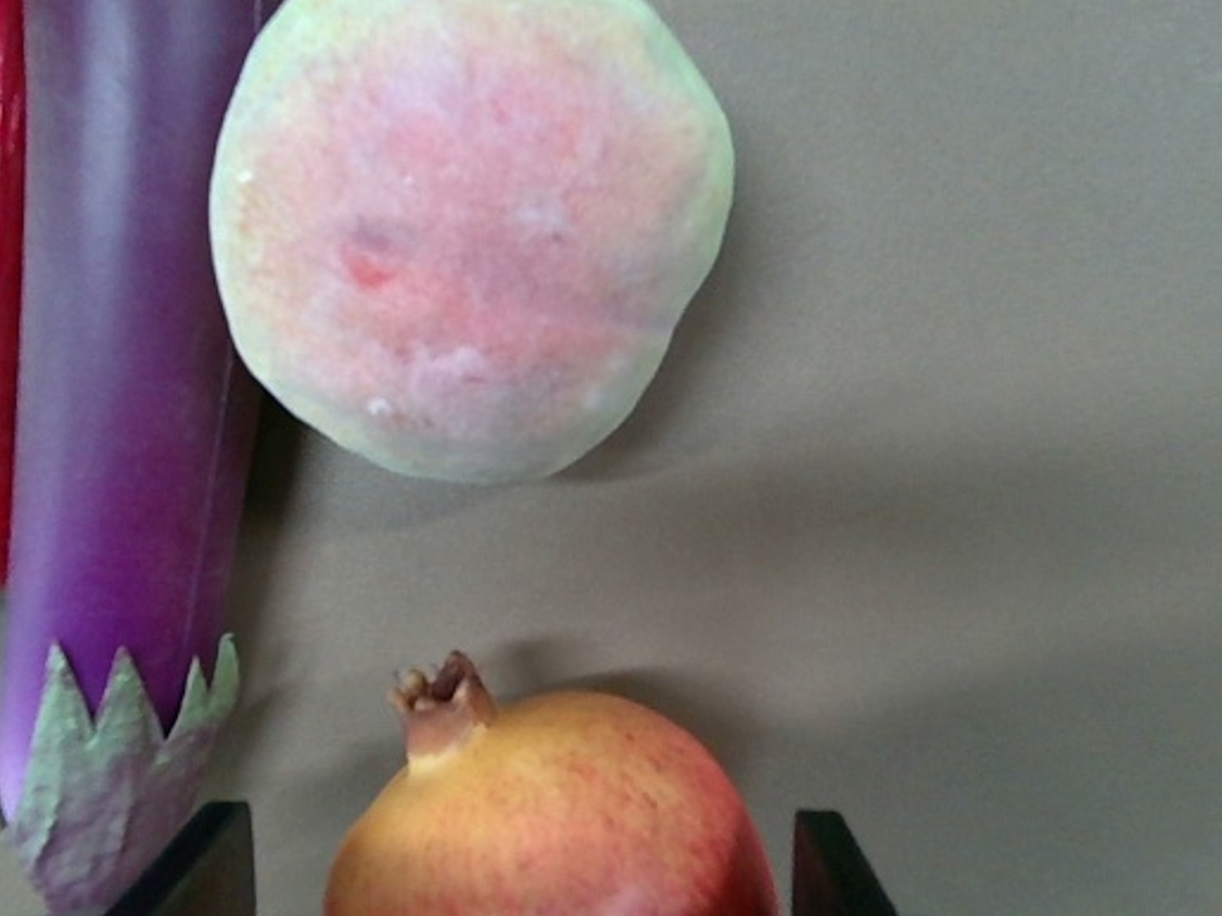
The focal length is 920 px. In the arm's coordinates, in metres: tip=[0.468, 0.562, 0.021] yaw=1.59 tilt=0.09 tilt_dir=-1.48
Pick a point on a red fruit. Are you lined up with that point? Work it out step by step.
Red fruit: at (551, 869)
Spot straight below the gripper: (531, 826)
Error right in the picture ≈ 0.008 m
Error up in the picture ≈ 0.011 m, ignoring height (the point only appears below the landing spot because of the viewpoint)
Picture right, in the arm's axes = (cos(yaw), sin(yaw)) = (cos(1.59), sin(1.59)) = (-0.019, 1.000)
Picture up, in the arm's axes = (-sin(yaw), cos(yaw)) = (-1.000, -0.019)
Move = error right * picture right + error up * picture up = 0.008 * (-0.019, 1.000) + 0.011 * (-1.000, -0.019) = (-0.011, 0.008) m
Goal = tip + move = (0.468, 0.562) + (-0.011, 0.008) = (0.457, 0.570) m
Distance to move = sqrt((-0.011)^2 + 0.008^2) = 0.014 m
Lined up (within 0.02 m)? 0.014 < 0.02, so yes
